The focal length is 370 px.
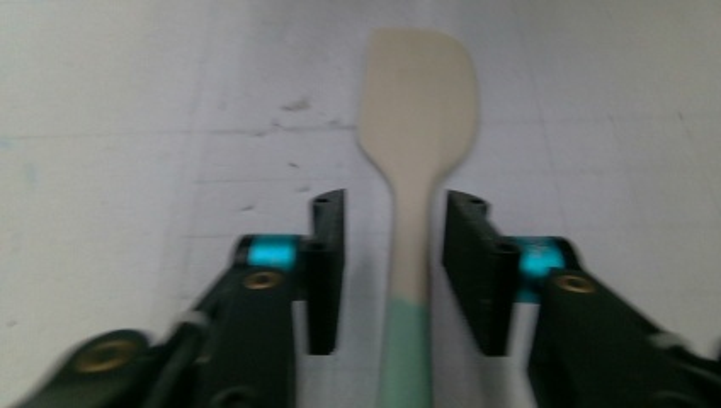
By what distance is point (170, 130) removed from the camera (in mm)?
134

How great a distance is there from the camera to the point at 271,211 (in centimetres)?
12.0

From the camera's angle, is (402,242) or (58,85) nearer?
(402,242)

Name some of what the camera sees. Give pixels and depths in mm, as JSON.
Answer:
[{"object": "spatula", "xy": [419, 153], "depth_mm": 124}]

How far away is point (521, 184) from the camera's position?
11.8 centimetres

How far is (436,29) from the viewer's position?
0.145 m

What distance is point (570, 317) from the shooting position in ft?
0.183

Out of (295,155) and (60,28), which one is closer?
(295,155)

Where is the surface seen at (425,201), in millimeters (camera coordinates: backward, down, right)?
(-117, -1, 21)

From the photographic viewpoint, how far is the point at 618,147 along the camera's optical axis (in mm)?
122

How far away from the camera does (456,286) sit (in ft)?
0.281

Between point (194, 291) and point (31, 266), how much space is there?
56mm

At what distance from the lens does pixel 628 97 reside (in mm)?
129

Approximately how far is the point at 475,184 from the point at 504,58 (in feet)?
0.179

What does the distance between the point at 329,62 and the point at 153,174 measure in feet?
0.248

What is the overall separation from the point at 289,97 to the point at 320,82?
13mm

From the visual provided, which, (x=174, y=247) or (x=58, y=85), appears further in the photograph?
(x=58, y=85)

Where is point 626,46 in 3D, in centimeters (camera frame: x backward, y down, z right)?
(-13.7, -5.9, 9.9)
